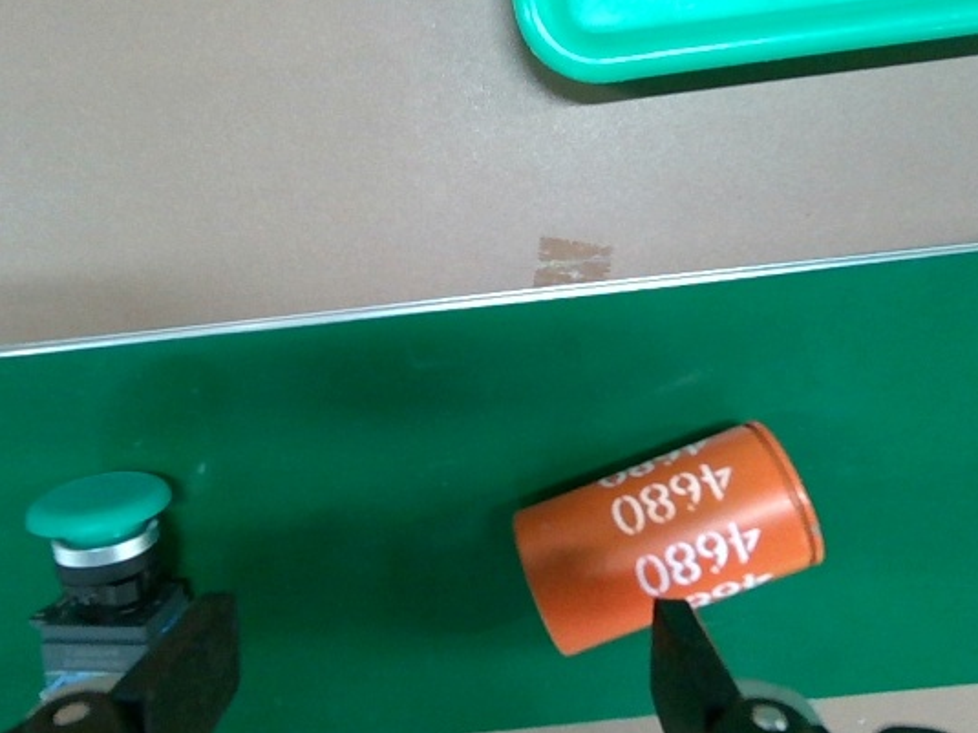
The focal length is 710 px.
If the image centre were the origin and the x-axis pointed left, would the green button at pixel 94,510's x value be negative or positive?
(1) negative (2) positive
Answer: 2
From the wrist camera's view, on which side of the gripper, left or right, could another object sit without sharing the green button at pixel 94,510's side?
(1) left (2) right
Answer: 2
